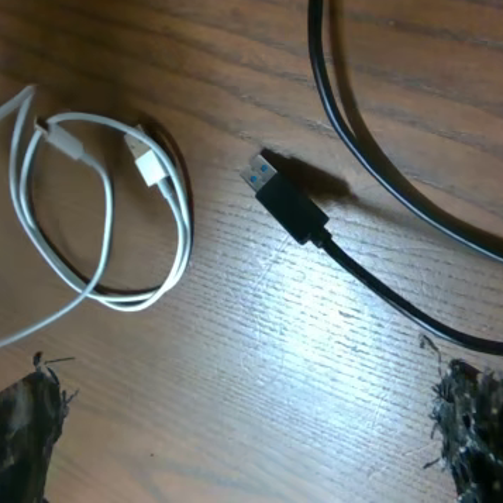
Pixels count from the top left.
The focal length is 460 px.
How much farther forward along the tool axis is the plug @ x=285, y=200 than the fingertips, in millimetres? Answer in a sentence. The forward offset of the plug @ x=285, y=200 from the gripper's fingertips along the gripper's pointing direction is 96mm.
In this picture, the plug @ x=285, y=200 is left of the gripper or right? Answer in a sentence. Relative to my fingers, the plug @ x=285, y=200 is on my right.
